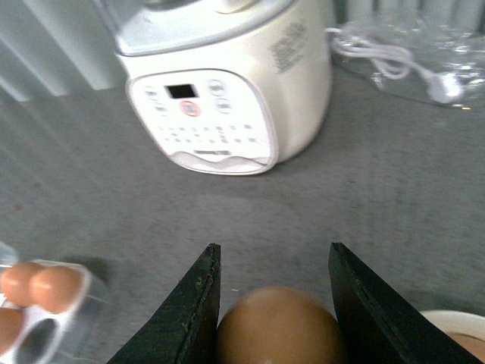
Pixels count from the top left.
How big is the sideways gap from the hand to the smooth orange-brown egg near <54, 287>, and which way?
18.2 cm to the left
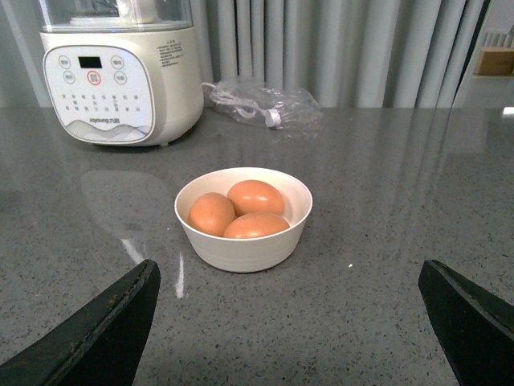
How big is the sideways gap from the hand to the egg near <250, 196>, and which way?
1.5 cm to the left
